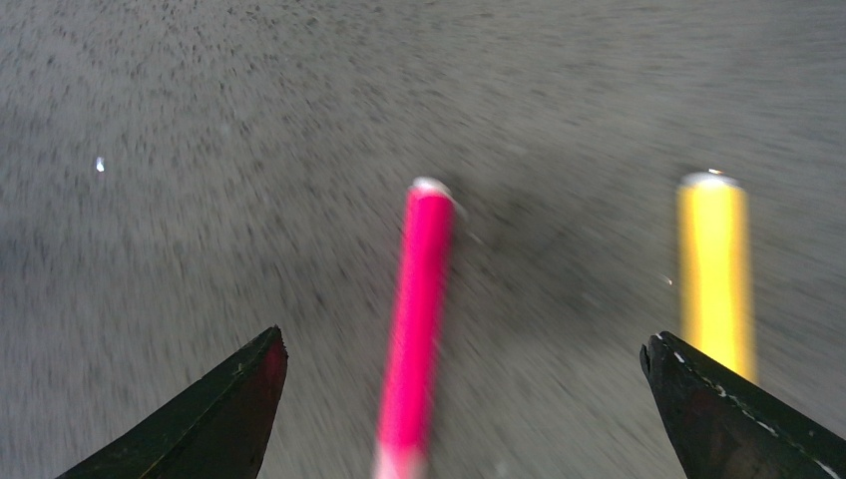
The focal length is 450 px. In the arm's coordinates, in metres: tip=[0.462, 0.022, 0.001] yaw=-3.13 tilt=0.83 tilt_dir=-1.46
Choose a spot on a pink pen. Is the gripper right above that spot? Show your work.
Pink pen: pixel (412, 346)
Going straight down, the gripper lands at: (467, 358)
Gap right in the picture ≈ -0.019 m
Gap up in the picture ≈ 0.004 m
Picture right, in the arm's axes = (cos(yaw), sin(yaw)) = (cos(-3.13), sin(-3.13)) = (-1.000, -0.012)
Picture up, in the arm's axes = (-sin(yaw), cos(yaw)) = (0.012, -1.000)
Move = gap right · picture right + gap up · picture up = -0.019 · (-1.000, -0.012) + 0.004 · (0.012, -1.000) = (0.019, -0.004) m
Target = tip + move = (0.462, 0.022) + (0.019, -0.004) = (0.481, 0.018) m
Length of the move = √(0.019² + (-0.004)²) = 0.019 m
Lined up (within 0.02 m)? 0.019 < 0.02, so yes
